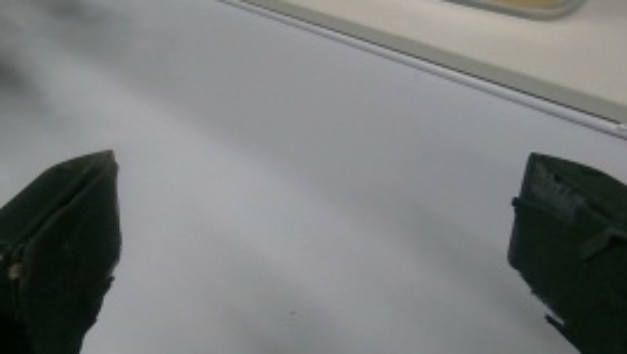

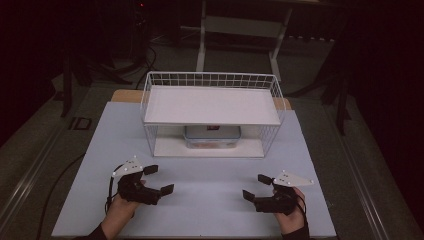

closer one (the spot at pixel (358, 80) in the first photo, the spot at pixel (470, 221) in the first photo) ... the spot at pixel (470, 221) in the first photo
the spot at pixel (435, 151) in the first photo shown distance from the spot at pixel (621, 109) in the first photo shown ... 7 centimeters
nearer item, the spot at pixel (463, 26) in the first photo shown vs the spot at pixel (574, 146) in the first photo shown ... the spot at pixel (574, 146) in the first photo shown
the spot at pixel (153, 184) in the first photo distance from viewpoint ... 22 centimeters
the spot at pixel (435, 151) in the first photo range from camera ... 21 centimeters
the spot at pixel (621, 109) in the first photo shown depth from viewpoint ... 20 centimeters
